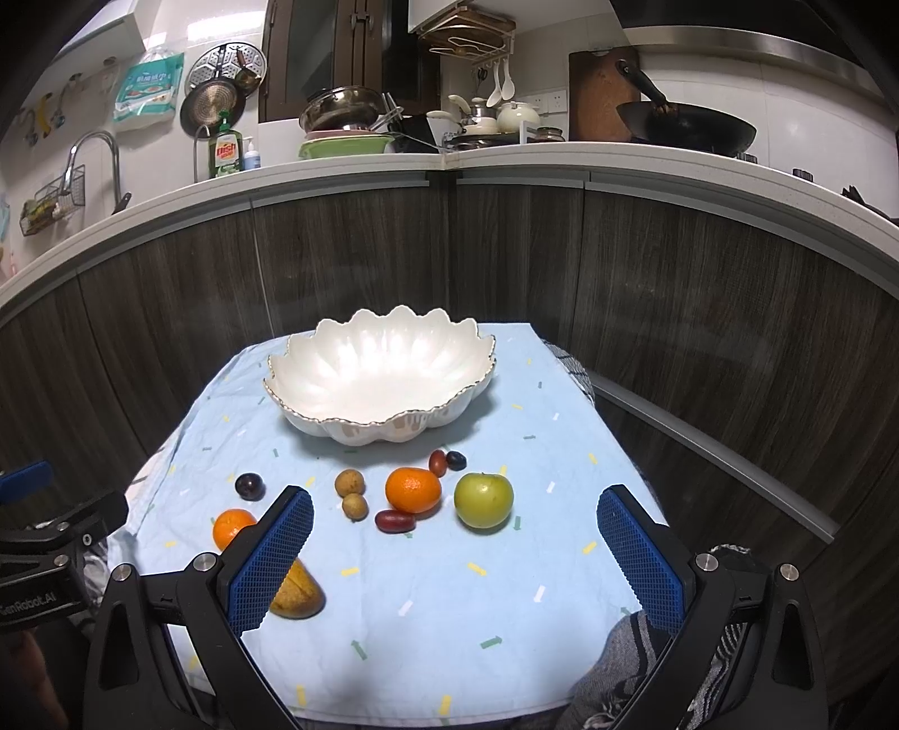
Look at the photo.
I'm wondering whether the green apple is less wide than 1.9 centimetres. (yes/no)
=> No
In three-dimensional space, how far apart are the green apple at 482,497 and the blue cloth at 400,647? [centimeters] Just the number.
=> 12.9
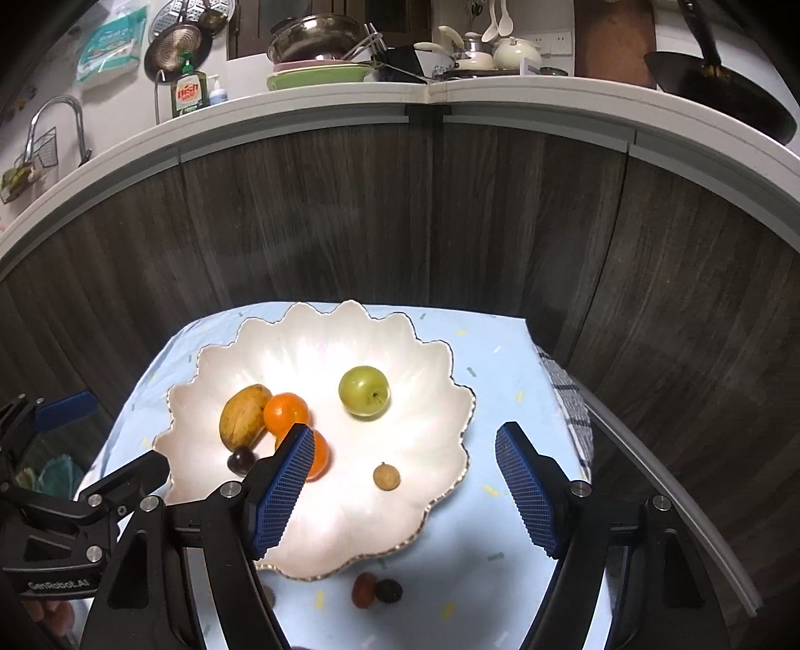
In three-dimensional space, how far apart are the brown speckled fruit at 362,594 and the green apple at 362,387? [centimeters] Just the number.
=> 18.0
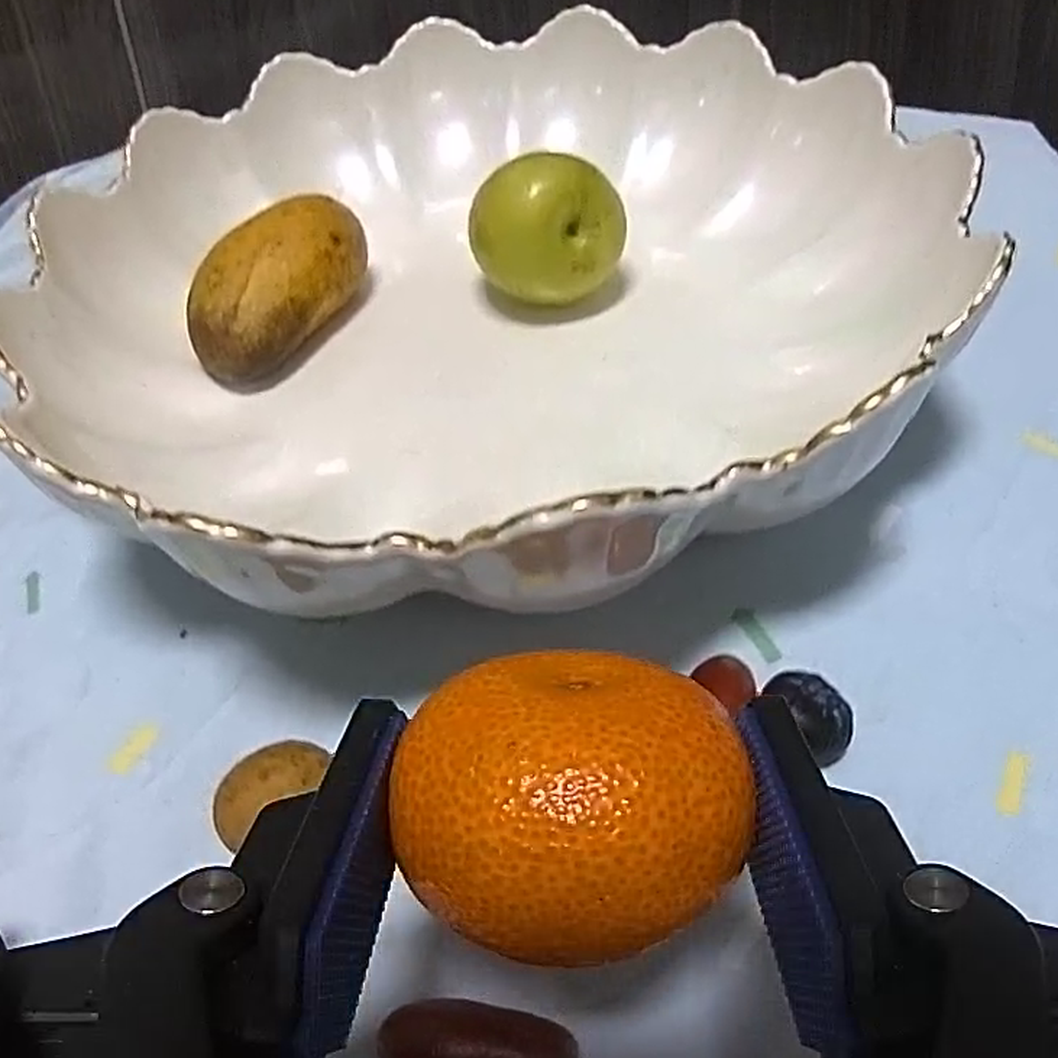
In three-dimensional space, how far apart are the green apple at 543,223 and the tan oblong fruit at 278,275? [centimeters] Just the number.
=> 8.2
